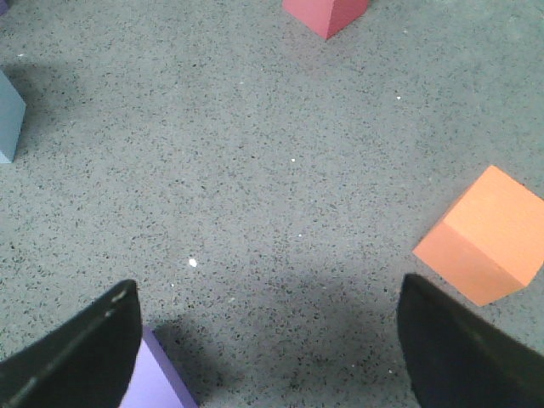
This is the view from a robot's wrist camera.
Between the surface at [295, 335] and the orange cube at [485, 239], how far is it? [mm] Leave out the unit.
Answer: 139
Camera-to-orange cube at [485, 239] range? [mm] Leave out the unit.
Answer: 262
What's the distance from my viewpoint to the surface at [348, 44]? [mm] Leave out the unit.
Answer: 418
I need to know if the surface at [418, 157] is closer than 700 mm to the camera. (Y/N)
Answer: Y
